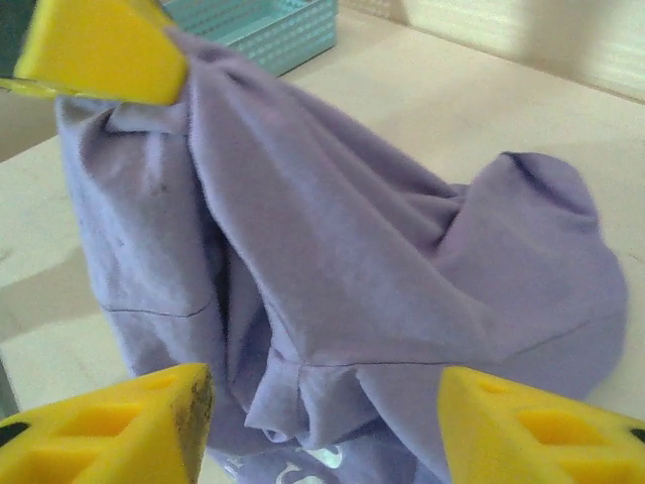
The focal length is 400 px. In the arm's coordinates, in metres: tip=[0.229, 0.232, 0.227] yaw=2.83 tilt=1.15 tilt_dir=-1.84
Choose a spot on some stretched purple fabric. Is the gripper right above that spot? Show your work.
Stretched purple fabric: pixel (265, 242)
Where the gripper would land: below the picture
Error right in the picture ~ -0.023 m
Error up in the picture ~ 0.056 m
Picture right, in the arm's axes = (cos(yaw), sin(yaw)) = (cos(2.83), sin(2.83)) = (-0.952, 0.307)
Picture up, in the arm's axes = (-sin(yaw), cos(yaw)) = (-0.307, -0.952)
Move = error right * picture right + error up * picture up = -0.023 * (-0.952, 0.307) + 0.056 * (-0.307, -0.952) = (0.005, -0.060) m
Goal = tip + move = (0.229, 0.232) + (0.005, -0.060) = (0.234, 0.172) m
Distance to move = sqrt(0.005**2 + (-0.060)**2) = 0.060 m
Lined up (within 0.02 m)? 0.060 >= 0.02, so no
